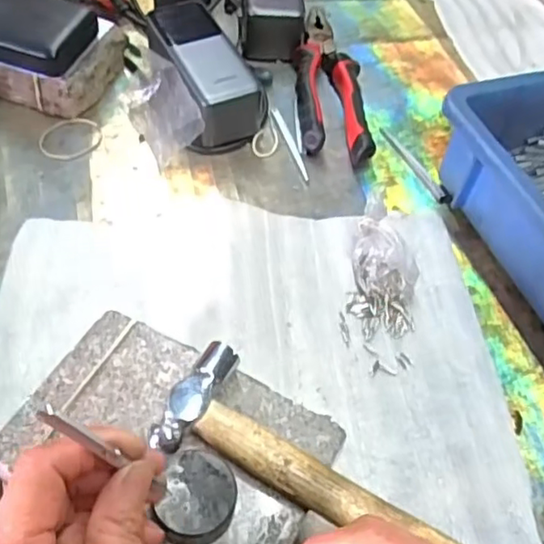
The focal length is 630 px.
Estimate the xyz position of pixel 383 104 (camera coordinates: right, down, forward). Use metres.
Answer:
(0.102, -0.153, 0.585)

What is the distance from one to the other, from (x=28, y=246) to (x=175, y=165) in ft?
0.44

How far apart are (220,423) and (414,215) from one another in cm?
26.7

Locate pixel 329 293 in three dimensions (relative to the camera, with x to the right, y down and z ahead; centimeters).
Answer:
(4.0, 1.5, 44.5)

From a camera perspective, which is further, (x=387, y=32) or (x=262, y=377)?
(x=387, y=32)

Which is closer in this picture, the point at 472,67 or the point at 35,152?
the point at 35,152

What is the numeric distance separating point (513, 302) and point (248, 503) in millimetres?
263

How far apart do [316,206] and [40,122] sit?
0.791 ft

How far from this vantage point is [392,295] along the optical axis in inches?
17.59

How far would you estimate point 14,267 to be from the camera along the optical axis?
0.42 meters

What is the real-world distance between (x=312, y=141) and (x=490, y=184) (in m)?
0.15

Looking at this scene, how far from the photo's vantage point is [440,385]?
41.0 centimetres

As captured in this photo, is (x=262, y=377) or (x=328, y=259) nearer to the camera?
(x=262, y=377)

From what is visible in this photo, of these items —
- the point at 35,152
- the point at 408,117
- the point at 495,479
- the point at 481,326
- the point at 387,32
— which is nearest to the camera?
the point at 495,479

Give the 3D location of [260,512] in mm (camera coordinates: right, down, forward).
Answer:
(-5, 112, 291)

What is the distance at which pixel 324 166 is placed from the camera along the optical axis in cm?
52.7

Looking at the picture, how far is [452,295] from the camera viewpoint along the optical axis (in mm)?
457

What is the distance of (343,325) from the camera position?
432 mm

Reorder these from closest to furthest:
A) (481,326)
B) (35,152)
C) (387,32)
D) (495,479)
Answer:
1. (495,479)
2. (481,326)
3. (35,152)
4. (387,32)

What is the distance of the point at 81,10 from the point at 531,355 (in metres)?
0.44

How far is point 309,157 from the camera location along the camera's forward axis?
1.739ft

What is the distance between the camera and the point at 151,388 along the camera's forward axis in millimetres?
323

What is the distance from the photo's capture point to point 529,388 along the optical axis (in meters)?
0.42
